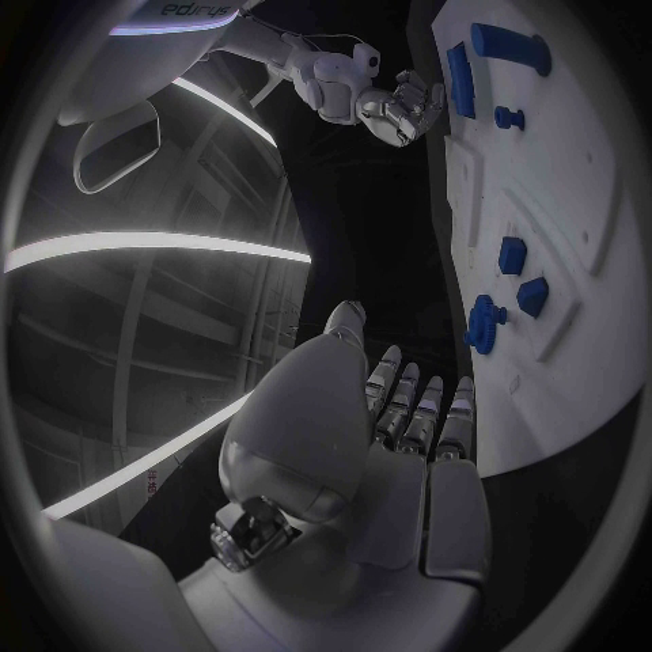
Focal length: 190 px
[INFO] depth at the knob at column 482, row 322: 0.170 m
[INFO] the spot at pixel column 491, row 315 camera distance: 0.159 m
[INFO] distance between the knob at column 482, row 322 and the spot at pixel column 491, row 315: 0.013 m
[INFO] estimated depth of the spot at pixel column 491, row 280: 0.165 m
